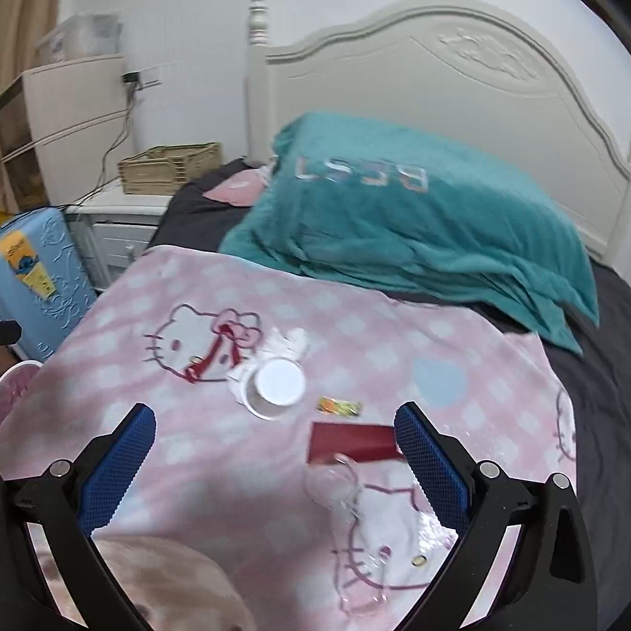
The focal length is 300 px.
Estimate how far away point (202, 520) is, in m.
0.244
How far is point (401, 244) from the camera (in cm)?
44.3
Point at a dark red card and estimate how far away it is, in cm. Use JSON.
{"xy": [354, 442], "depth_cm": 30.4}
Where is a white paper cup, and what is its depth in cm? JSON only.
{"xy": [276, 389], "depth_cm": 30.1}
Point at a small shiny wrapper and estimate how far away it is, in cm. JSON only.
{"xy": [339, 406], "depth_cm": 33.8}
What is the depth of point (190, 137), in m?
0.988
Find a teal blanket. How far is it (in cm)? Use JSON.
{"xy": [417, 224], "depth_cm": 41.2}
